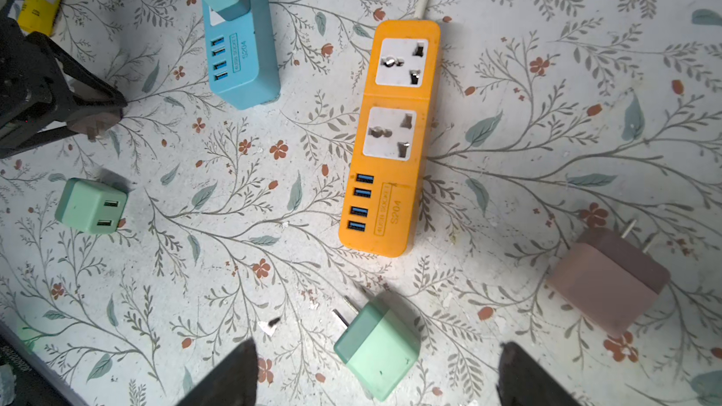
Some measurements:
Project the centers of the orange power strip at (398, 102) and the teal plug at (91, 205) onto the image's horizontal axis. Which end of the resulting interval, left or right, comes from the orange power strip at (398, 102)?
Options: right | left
right
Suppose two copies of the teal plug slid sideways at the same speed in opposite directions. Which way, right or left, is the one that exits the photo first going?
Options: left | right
left
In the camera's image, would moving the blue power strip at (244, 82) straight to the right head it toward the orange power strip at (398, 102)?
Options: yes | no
yes
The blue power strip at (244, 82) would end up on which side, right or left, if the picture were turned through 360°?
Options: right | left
left
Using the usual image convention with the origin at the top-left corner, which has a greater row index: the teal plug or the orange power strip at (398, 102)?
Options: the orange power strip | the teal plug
the teal plug
